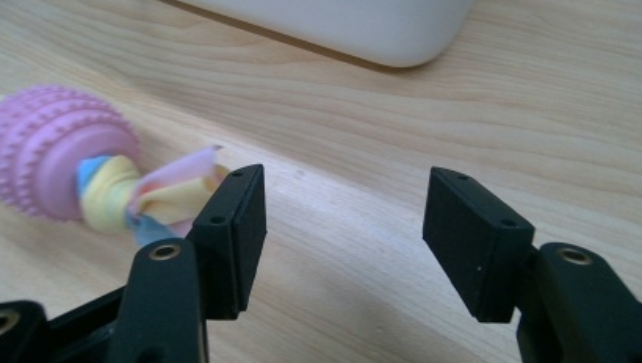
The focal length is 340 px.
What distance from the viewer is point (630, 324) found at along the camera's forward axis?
52mm

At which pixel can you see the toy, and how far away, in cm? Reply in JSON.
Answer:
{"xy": [55, 160], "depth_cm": 12.0}

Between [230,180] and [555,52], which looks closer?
[230,180]

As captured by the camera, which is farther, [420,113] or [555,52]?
[555,52]

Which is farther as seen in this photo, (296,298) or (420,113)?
(420,113)

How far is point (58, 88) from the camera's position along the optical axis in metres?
0.134

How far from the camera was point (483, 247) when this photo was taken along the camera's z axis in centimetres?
7.6

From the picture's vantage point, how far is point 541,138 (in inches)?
6.96

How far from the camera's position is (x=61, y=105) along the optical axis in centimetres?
12.7

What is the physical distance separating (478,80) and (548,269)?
16.1 cm

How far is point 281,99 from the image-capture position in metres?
0.196

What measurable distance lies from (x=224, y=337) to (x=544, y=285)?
0.112 meters

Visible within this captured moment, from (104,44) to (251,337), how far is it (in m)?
0.219

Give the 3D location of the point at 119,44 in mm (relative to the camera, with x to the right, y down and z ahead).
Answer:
(-137, -94, 229)

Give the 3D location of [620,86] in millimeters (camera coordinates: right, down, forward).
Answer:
(170, -54, 194)

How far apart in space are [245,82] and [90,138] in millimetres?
98

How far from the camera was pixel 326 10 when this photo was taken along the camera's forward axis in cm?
19.1

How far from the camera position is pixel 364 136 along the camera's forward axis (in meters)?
0.181
